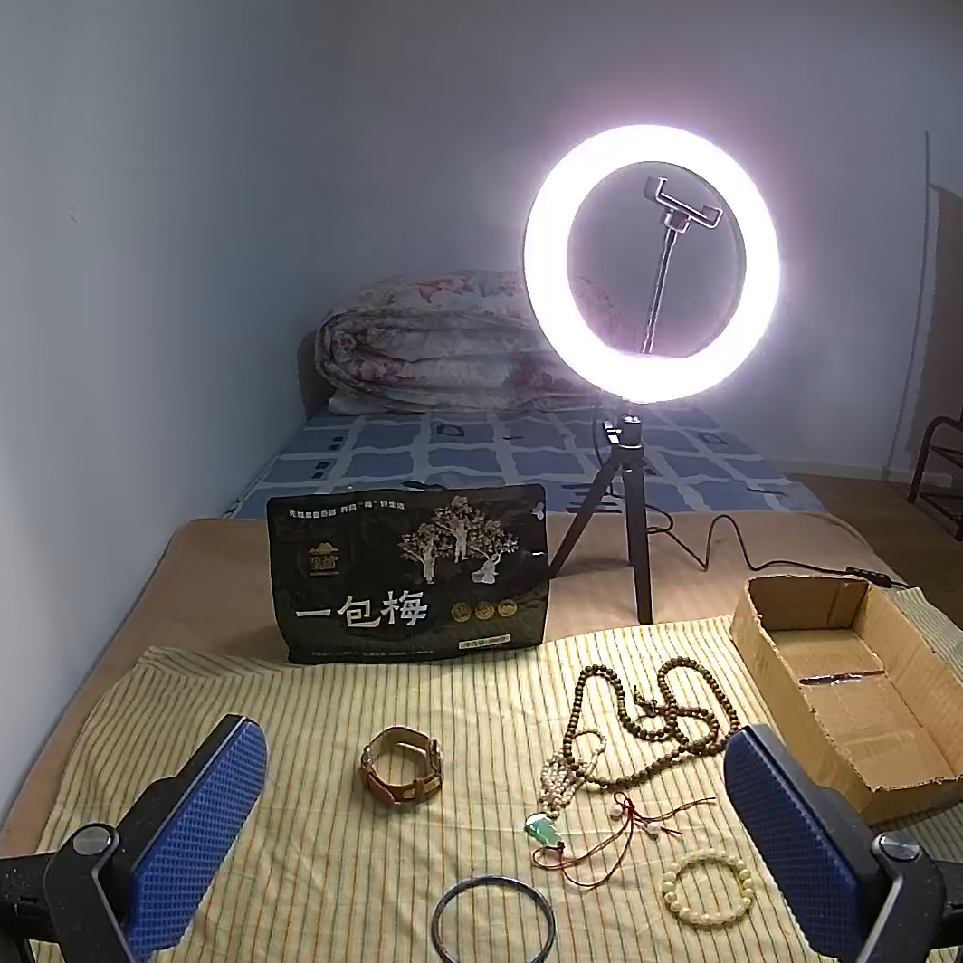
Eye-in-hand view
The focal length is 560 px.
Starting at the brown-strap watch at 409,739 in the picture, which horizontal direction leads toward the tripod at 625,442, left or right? right
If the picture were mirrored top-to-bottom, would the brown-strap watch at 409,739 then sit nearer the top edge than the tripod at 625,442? yes
